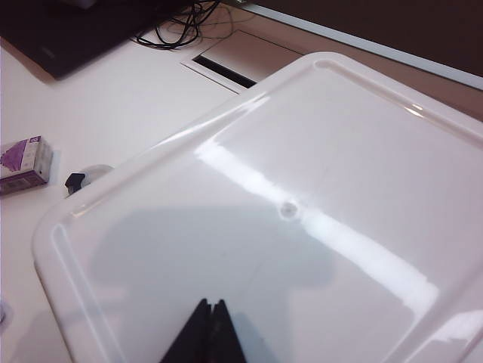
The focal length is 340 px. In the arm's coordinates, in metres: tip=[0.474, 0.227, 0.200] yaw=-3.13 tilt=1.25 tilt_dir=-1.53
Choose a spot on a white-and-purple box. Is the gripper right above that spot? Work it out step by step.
White-and-purple box: at (26, 159)
Going straight down, the gripper lands: below the image
Offset right in the image ≈ -0.242 m
Offset up in the image ≈ 0.212 m
Image right, in the arm's axes = (cos(yaw), sin(yaw)) = (cos(-3.13), sin(-3.13)) = (-1.000, -0.012)
Image up, in the arm's axes = (-sin(yaw), cos(yaw)) = (0.012, -1.000)
Move = offset right · image right + offset up · image up = -0.242 · (-1.000, -0.012) + 0.212 · (0.012, -1.000) = (0.245, -0.209) m
Goal = tip + move = (0.474, 0.227) + (0.245, -0.209) = (0.719, 0.018) m
Length of the move = √(0.245² + (-0.209)²) = 0.322 m
Lined up (within 0.02 m)? 0.322 ≥ 0.02, so no
